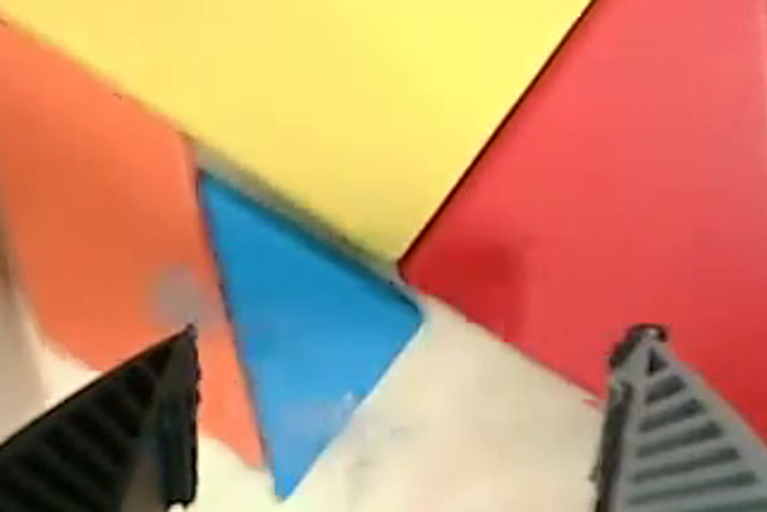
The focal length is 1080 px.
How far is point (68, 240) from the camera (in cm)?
14.1
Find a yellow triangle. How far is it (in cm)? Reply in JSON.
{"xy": [340, 27], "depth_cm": 13.0}
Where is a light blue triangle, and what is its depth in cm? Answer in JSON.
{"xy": [318, 326], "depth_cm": 14.2}
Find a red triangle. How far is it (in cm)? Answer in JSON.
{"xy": [627, 202], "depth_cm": 13.5}
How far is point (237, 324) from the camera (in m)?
0.14
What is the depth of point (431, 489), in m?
0.16
